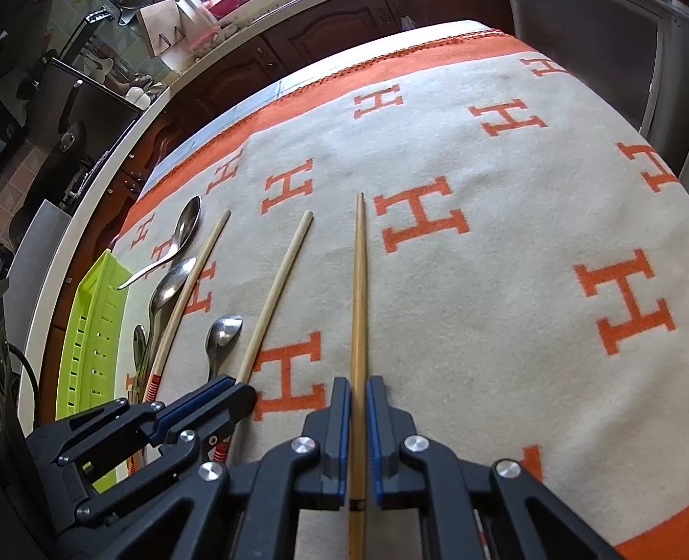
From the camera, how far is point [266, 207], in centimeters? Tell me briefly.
The estimated depth of point [266, 207] from the camera is 22.4 centimetres.

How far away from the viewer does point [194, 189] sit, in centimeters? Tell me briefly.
The camera is separated from point [194, 189] by 31.8 centimetres.

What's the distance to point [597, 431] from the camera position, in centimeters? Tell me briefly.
The camera is separated from point [597, 431] by 7.3 centimetres.

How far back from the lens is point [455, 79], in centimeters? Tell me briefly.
Point [455, 79] is at a depth of 21.4 centimetres.

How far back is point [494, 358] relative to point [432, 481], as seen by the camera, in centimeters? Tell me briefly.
Taking point [432, 481] as the reference, point [494, 358] is farther away by 5.0 centimetres.

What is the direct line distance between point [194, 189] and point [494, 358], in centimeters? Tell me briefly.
The straight-line distance between point [194, 189] and point [494, 358] is 35.1 centimetres.

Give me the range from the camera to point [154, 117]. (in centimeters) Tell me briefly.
Measured from the camera, point [154, 117] is 64.9 centimetres away.

